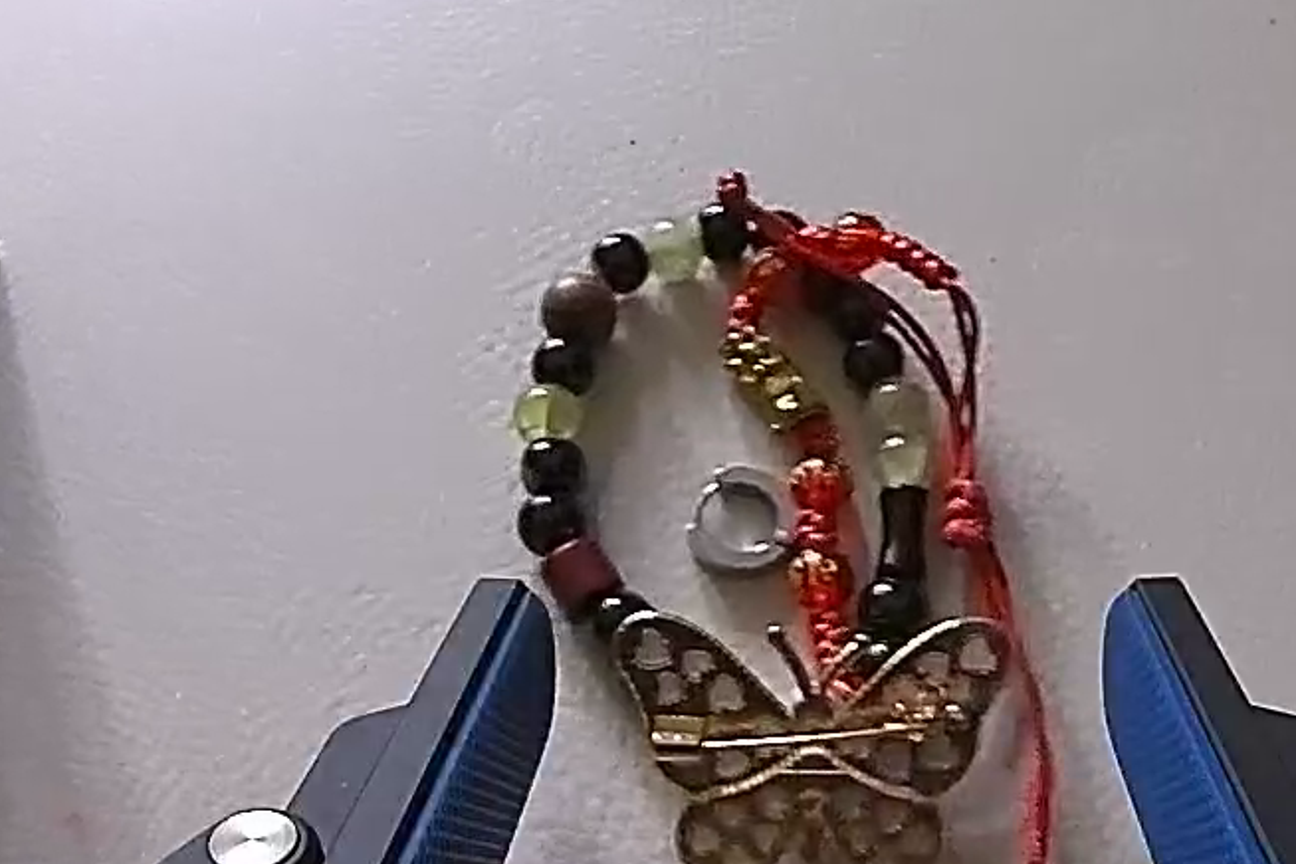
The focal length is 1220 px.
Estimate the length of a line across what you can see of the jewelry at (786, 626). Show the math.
Physical span ≈ 4.5 cm
Endpoints: (606, 657), (1007, 590)
Apparent span = sqrt((1007 - 606)^2 + (657 - 590)^2) = 407 px
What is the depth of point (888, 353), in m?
0.148
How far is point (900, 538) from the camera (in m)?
0.135
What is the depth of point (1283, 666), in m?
0.131
